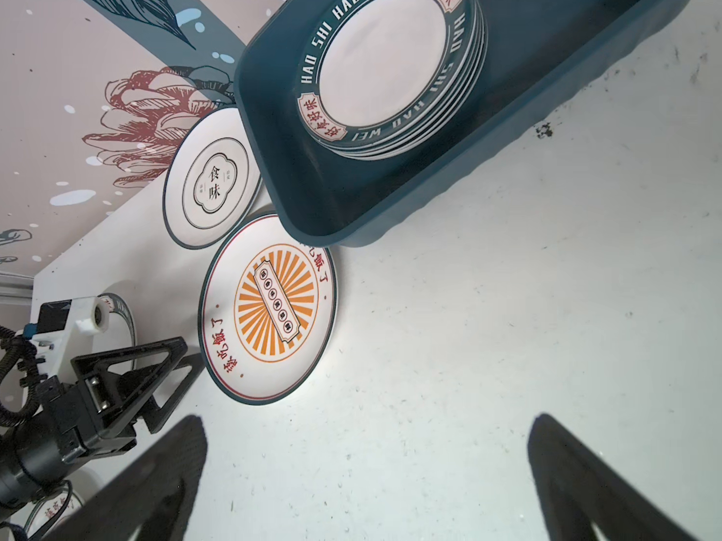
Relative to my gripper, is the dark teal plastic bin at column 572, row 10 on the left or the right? Right
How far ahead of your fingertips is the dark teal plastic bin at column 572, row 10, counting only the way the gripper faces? Around 25.8 centimetres
